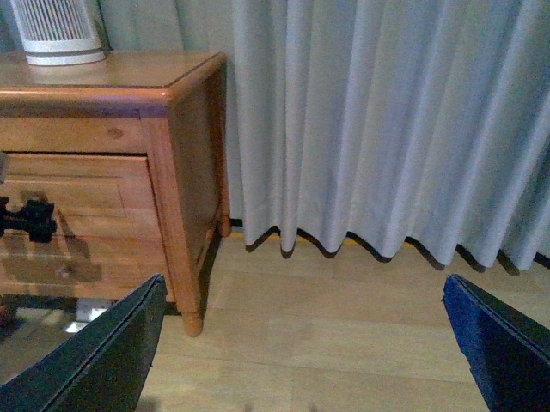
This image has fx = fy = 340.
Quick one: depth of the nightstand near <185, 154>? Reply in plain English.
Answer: It's 54.2 cm away.
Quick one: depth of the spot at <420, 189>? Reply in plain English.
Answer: It's 84.3 cm away.
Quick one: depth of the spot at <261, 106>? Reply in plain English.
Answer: It's 76.6 cm away.
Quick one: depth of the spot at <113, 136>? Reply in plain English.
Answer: It's 46.7 cm away.
